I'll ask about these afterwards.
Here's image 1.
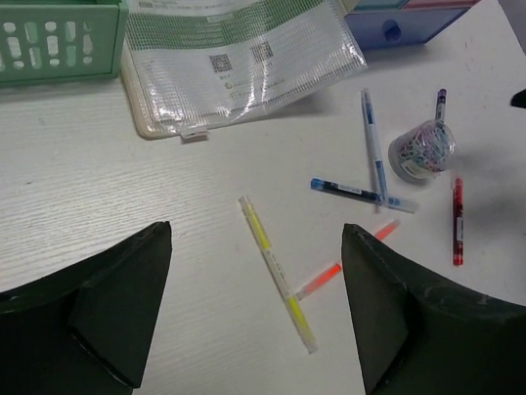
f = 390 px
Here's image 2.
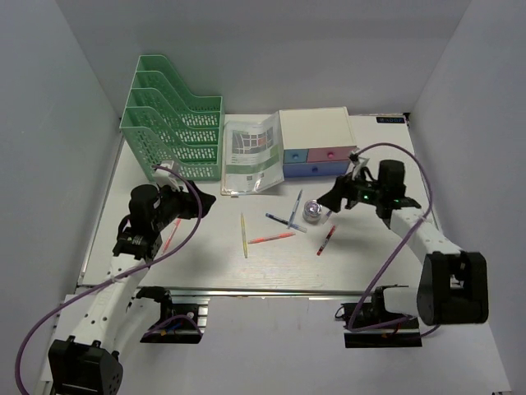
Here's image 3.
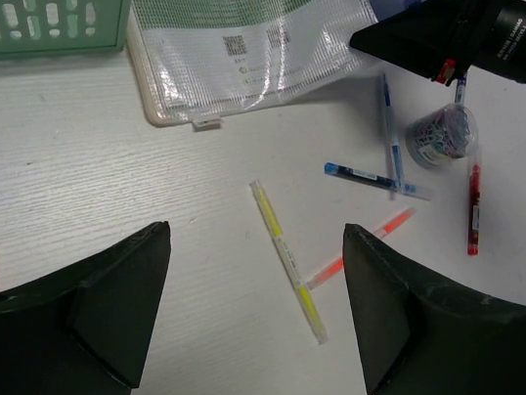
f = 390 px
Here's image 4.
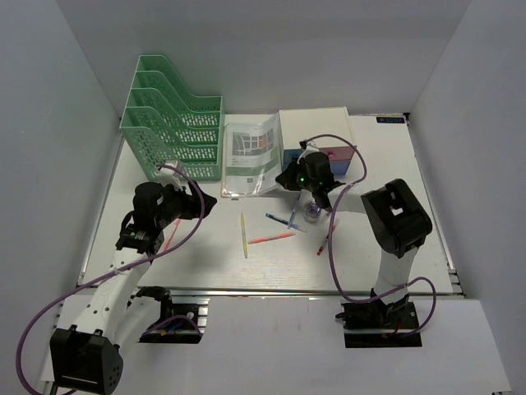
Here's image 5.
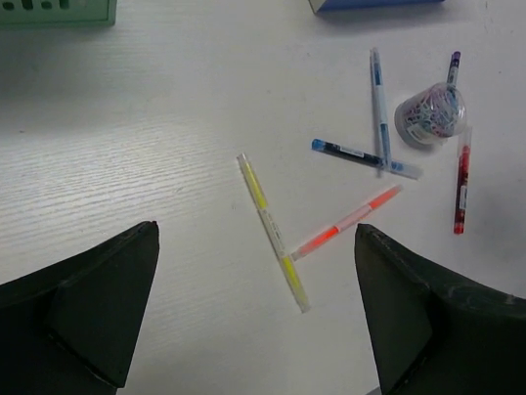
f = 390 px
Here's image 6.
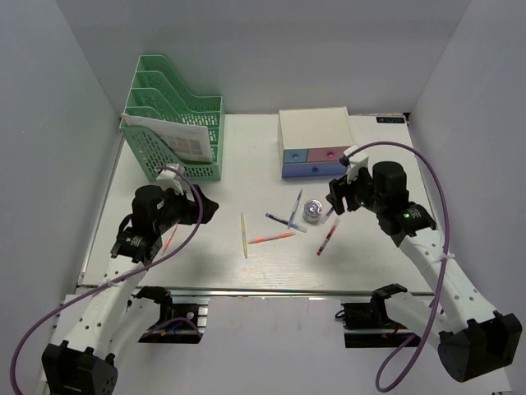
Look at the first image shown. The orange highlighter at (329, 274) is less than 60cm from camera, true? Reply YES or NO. YES
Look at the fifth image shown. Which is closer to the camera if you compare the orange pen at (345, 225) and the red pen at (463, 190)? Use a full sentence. Of the orange pen at (345, 225) and the red pen at (463, 190), the shallower in depth is the orange pen.
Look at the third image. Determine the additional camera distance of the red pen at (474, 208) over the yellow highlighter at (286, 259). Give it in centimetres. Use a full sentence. The red pen at (474, 208) sits deeper in the scene than the yellow highlighter at (286, 259), by 11.3cm.
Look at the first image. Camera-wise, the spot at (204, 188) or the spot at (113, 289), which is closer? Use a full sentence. Of the two, the spot at (204, 188) and the spot at (113, 289), the one nearest the camera is the spot at (113, 289).
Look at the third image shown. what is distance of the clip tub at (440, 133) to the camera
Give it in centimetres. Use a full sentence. Looking through the camera, the clip tub at (440, 133) is about 40.0cm away.
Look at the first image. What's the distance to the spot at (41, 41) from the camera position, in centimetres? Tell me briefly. Measured from the camera, the spot at (41, 41) is 26.8cm away.
